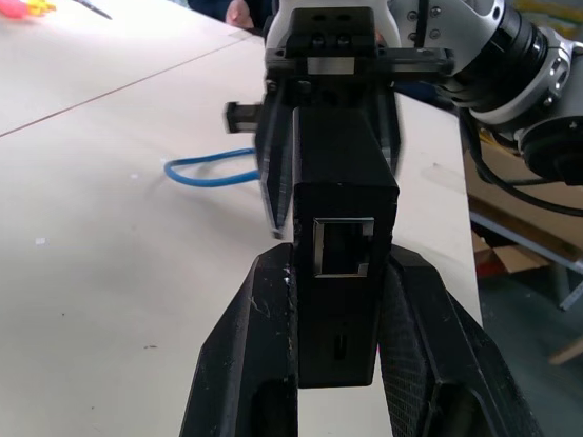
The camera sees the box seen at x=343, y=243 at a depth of 83 mm.
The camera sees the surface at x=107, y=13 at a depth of 550 mm.
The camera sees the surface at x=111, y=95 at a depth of 382 mm.
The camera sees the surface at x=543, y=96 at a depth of 241 mm.
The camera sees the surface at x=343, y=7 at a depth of 165 mm.
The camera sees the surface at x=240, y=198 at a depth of 318 mm.
